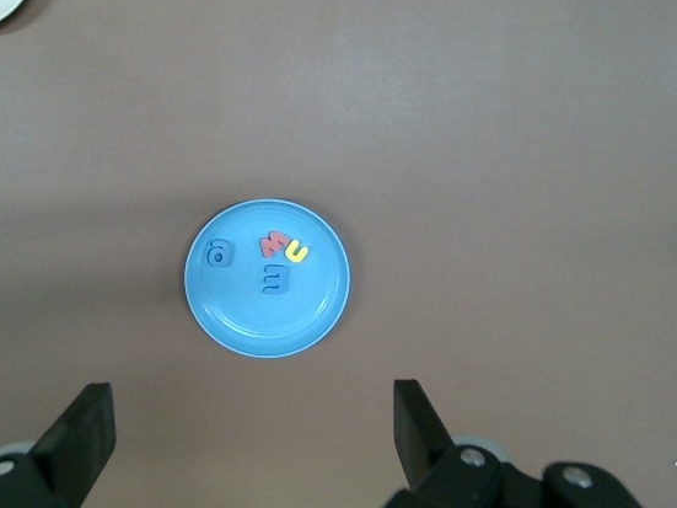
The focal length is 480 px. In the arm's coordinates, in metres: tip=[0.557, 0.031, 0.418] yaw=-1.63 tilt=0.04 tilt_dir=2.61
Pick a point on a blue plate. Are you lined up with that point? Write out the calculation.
Blue plate: pixel (266, 265)
Where the gripper would land: (280, 212)
Error right in the image: about -0.018 m
Error up in the image: about -0.065 m
Image right, in the arm's axes = (cos(yaw), sin(yaw)) = (cos(-1.63), sin(-1.63)) = (-0.059, -0.998)
Image up, in the arm's axes = (-sin(yaw), cos(yaw)) = (0.998, -0.059)
Move = error right * image right + error up * image up = -0.018 * (-0.059, -0.998) + (-0.065) * (0.998, -0.059) = (-0.064, 0.022) m
New position = tip + move = (0.557, 0.031) + (-0.064, 0.022) = (0.493, 0.053) m
Distance to move = sqrt((-0.064)^2 + 0.022^2) = 0.068 m
Lined up (within 0.02 m)? 0.068 >= 0.02, so no
